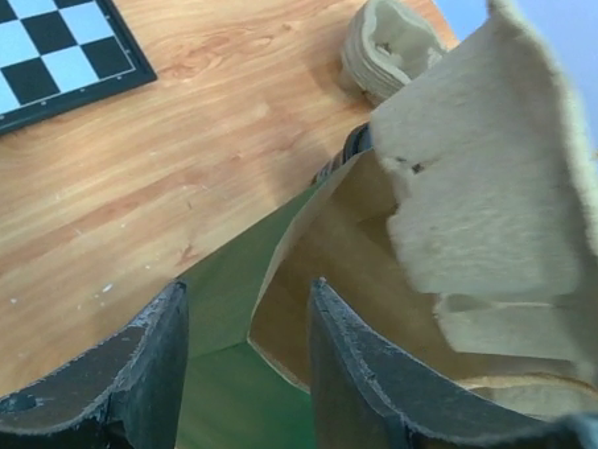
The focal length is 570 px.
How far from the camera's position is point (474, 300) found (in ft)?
0.50

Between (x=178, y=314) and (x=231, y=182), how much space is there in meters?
0.42

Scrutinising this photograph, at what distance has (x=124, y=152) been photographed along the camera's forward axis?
0.49 metres

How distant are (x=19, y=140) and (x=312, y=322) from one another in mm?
392

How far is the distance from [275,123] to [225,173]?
0.09 metres

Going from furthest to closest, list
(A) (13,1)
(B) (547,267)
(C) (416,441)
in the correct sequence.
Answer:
(A) (13,1) → (B) (547,267) → (C) (416,441)

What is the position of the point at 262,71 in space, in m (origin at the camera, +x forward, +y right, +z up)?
(0.595, -0.040, 0.159)

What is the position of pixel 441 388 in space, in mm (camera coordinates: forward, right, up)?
(83, 20, -23)

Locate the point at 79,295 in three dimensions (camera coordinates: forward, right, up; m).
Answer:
(0.431, -0.171, -0.055)

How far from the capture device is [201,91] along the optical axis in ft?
1.79

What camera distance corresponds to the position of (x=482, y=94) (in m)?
0.14

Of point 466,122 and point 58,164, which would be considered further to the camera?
point 58,164

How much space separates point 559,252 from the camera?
12.5cm

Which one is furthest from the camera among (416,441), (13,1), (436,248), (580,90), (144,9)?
(580,90)

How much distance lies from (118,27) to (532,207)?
0.46 m

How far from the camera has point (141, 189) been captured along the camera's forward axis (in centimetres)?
48.5

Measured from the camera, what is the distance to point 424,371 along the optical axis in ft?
0.29

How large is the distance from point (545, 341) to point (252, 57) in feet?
1.64

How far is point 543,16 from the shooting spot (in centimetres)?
75.1

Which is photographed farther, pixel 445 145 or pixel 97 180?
pixel 97 180

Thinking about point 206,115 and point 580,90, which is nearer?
point 206,115

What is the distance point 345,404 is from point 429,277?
0.07m

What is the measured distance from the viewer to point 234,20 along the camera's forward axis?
595 mm
